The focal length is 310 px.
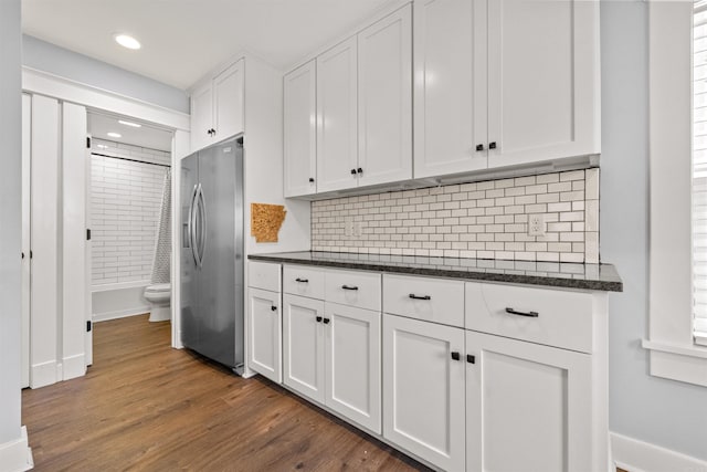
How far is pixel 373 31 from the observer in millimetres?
1991

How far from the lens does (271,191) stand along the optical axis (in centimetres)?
260

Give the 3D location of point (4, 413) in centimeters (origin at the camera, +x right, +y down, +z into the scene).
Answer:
(-163, 83, 146)

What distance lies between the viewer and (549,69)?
4.49ft

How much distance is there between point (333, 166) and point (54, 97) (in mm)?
2240

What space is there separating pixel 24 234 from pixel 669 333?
394 cm

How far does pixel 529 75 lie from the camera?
4.64 feet

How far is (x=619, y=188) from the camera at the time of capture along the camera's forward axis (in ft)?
4.83

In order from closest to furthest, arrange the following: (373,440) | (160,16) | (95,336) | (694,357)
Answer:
(694,357)
(373,440)
(160,16)
(95,336)

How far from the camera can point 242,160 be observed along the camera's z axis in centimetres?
244

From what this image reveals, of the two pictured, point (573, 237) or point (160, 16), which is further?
point (160, 16)

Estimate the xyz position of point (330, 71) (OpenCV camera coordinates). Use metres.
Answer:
(-0.16, -1.19, 2.26)

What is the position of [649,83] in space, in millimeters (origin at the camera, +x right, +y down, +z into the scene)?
(1319, -681, 1395)

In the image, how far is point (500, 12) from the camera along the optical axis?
1.48 m

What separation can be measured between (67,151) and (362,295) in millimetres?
2669

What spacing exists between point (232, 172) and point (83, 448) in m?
1.85

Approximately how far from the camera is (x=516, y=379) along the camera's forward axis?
118 cm

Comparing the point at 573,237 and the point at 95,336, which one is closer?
the point at 573,237

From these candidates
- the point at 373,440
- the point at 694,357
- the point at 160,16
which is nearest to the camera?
the point at 694,357

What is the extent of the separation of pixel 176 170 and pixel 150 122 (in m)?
0.47

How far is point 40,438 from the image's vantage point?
5.69 ft

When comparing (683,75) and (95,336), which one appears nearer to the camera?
(683,75)

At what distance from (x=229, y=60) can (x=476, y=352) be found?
277 centimetres
